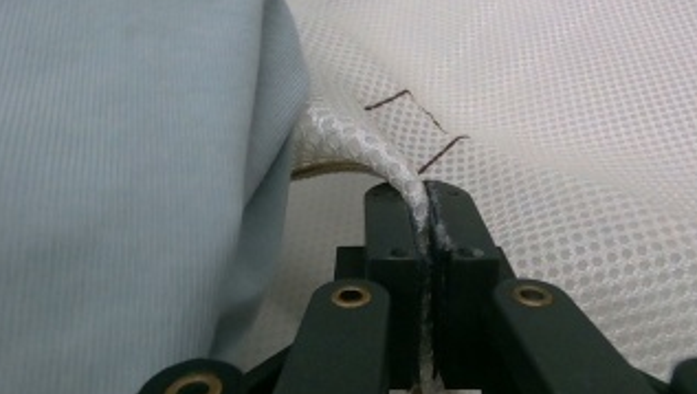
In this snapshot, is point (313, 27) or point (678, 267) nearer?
point (678, 267)

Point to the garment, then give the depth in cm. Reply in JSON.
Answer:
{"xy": [86, 163], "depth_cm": 9.2}

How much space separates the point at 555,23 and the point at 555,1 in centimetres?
2.0

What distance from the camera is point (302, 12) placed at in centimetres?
28.6

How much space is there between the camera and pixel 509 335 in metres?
0.063

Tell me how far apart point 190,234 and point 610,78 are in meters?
0.185

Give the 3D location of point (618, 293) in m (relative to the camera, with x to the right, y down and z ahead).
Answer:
(0.077, 0.028, 0.130)

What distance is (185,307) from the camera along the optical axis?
0.299ft

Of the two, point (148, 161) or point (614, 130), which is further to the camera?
point (614, 130)

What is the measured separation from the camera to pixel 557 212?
0.499ft

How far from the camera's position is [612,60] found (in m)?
0.203

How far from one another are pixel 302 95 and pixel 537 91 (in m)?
0.124

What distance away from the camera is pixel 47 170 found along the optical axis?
0.295 feet

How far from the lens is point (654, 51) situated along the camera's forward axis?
20.1 centimetres

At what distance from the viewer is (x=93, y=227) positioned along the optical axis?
0.090 metres

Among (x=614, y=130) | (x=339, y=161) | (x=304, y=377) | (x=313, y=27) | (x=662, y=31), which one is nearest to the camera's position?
(x=304, y=377)

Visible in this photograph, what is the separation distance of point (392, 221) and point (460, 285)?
0.064 ft

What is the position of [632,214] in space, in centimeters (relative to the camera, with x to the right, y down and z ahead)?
(8.9, 0.6, 14.2)
